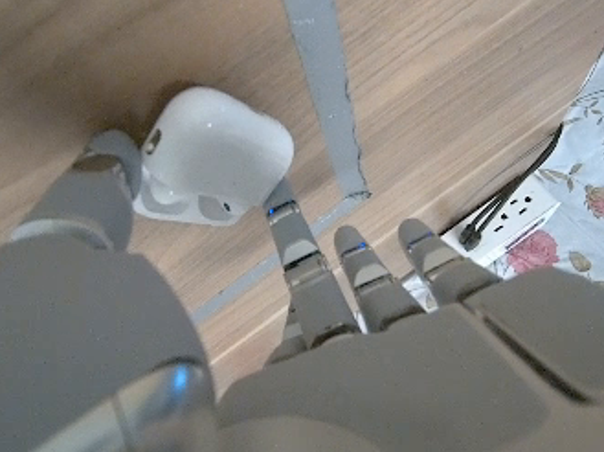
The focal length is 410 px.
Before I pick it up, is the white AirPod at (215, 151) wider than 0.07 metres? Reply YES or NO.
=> NO
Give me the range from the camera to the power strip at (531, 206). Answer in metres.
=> 0.430 metres
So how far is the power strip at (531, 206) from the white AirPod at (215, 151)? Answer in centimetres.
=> 41.4 centimetres
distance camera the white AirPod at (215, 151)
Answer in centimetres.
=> 12.8 centimetres
